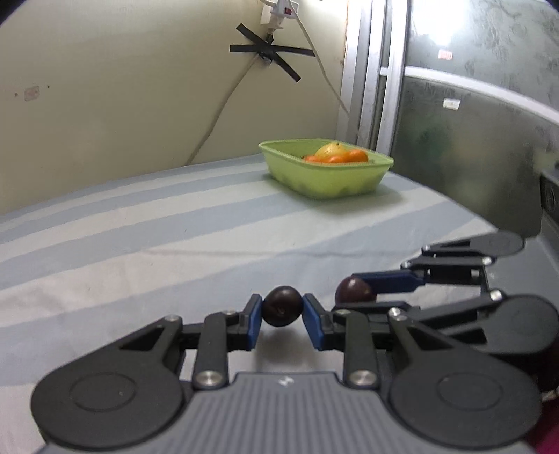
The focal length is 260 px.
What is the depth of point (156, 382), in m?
0.053
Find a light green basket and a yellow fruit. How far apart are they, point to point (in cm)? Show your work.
Light green basket: pixel (313, 180), depth ≈ 31.6 cm
Yellow fruit: pixel (334, 148), depth ≈ 37.9 cm
Difference in the image plane ≈ 7.8 cm
Depth difference = 37.9 - 31.6 = 6.3 cm
Total distance = sqrt(difference in the image plane^2 + depth difference^2) = sqrt(7.8^2 + 6.3^2) = 10.0 cm
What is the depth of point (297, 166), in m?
0.314
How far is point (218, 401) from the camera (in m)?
0.050
